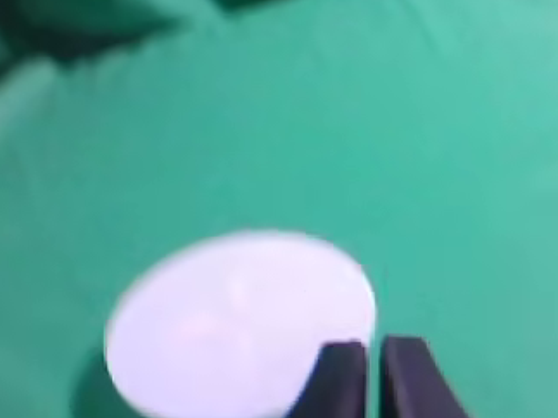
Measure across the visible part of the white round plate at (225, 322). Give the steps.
True size ≈ 11.8 cm
Edges: (137, 410), (332, 244)
Size in the image = sqrt((332 - 137)^2 + (410 - 244)^2) = 256 px
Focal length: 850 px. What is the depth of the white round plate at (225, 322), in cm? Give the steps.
Depth = focal length * true size / size in the image = 850 * 11.8 / 256 = 39.2 cm
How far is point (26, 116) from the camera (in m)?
0.644
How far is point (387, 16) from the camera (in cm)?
63.7
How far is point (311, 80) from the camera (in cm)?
58.1
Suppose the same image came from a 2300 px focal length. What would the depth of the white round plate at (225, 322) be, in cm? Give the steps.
Depth = focal length * true size / size in the image = 2300 * 11.8 / 256 = 106.0 cm
